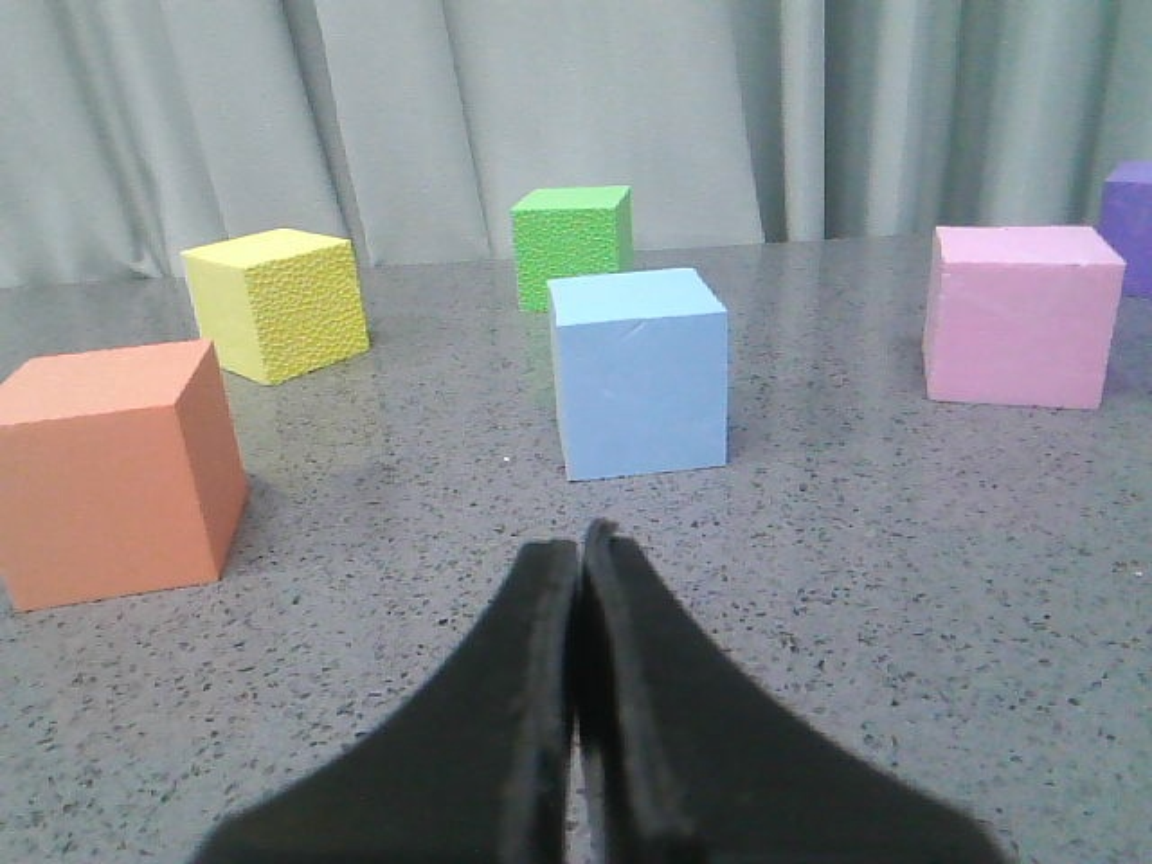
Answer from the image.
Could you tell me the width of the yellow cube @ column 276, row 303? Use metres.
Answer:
about 0.083 m
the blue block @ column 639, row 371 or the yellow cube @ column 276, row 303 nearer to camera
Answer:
the blue block
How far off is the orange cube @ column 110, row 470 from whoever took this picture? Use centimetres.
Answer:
about 26.0 cm
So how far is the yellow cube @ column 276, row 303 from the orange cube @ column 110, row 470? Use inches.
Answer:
about 7.0 in
